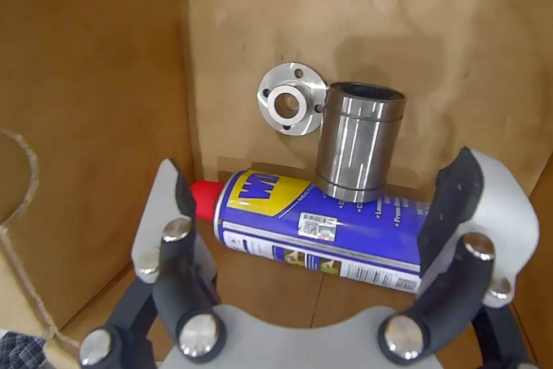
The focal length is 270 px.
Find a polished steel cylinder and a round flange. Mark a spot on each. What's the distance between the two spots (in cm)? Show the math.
Polished steel cylinder: pixel (356, 138), depth ≈ 16.2 cm
Round flange: pixel (292, 98), depth ≈ 20.9 cm
Gap in the image plane ≈ 5.3 cm
Depth gap = 20.9 − 16.2 = 4.7 cm
Distance = √(gap in the image plane² + depth gap²) = √(5.3² + 4.7²) = 7.1 cm
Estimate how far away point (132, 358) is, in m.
0.07
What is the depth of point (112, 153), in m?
0.17
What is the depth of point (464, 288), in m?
0.06
